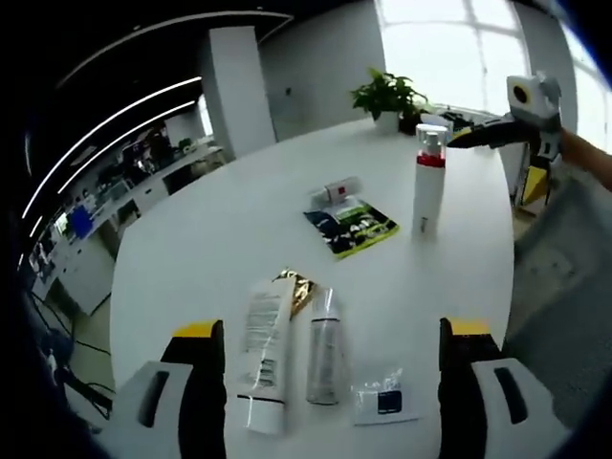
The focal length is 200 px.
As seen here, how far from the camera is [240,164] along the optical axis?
843 mm

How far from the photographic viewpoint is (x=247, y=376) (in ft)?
0.46

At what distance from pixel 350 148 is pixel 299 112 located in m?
2.61

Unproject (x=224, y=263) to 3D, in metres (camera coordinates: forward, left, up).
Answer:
(0.310, 0.173, -0.047)

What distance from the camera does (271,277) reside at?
0.895ft

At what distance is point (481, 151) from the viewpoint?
638 mm

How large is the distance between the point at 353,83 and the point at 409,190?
2.47m

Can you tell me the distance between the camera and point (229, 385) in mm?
152

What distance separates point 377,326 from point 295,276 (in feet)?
0.39

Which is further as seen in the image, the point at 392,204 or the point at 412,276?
the point at 392,204

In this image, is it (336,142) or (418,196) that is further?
(336,142)

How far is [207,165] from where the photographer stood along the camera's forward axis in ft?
8.83

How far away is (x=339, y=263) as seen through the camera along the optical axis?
0.907ft

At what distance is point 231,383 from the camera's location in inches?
6.08

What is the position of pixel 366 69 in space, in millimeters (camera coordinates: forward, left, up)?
(1825, -491, 2038)

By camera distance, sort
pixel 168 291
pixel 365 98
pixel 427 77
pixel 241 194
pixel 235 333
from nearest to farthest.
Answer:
pixel 235 333, pixel 168 291, pixel 241 194, pixel 365 98, pixel 427 77

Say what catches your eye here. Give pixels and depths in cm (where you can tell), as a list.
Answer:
- small red-labelled tube (334, 190): 40.9 cm
- white pump bottle (429, 194): 23.4 cm
- small clear bottle (324, 346)
- dark green packet (349, 227): 33.2 cm
- white tube (264, 355): 15.8 cm
- round white table (191, 239): 39.0 cm

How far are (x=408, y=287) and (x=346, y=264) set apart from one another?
0.293 ft
